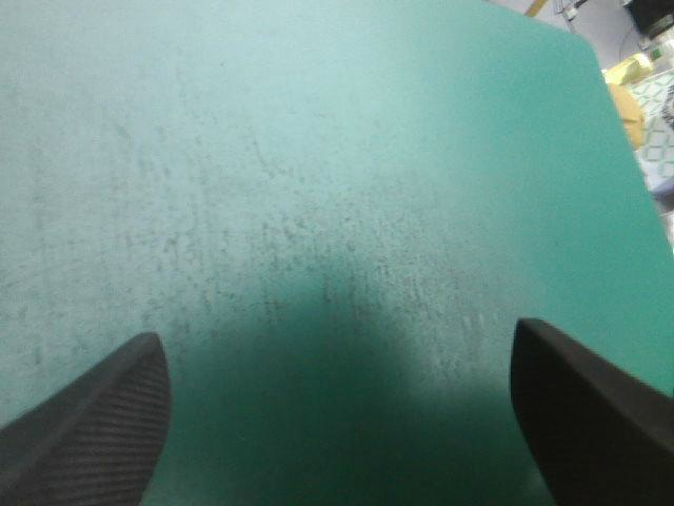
The image puts the spot at [118, 382] at a depth of 9.5 centimeters.
From where the picture was taken, the spot at [459, 127] is about 57.6 centimeters away.
The distance separating the spot at [484, 20] and the spot at [355, 284] is roughly 45.8 centimeters.
The camera's distance to the spot at [484, 20] is greater than its distance to the spot at [351, 432] by 32.0 centimeters.
